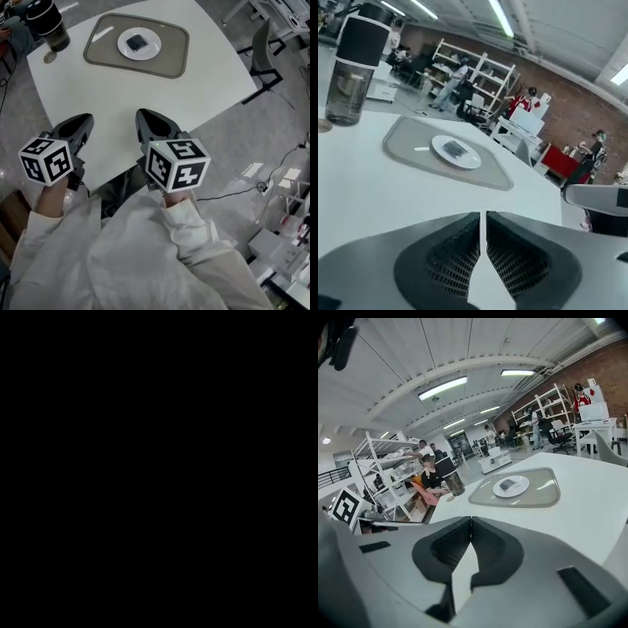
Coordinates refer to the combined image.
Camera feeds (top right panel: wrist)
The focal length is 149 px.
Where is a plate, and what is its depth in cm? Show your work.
Position in the image: (469, 159)
Edges: (430, 140), (479, 165)
Size in the image = sqrt((479 - 430)**2 + (165 - 140)**2) = 55 px
True size ~ 15.7 cm
Depth = focal length * true size / size in the image = 149 * 15.7 / 55 = 42.5 cm
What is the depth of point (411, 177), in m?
0.26
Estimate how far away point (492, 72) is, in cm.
409.3
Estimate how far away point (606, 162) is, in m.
3.18
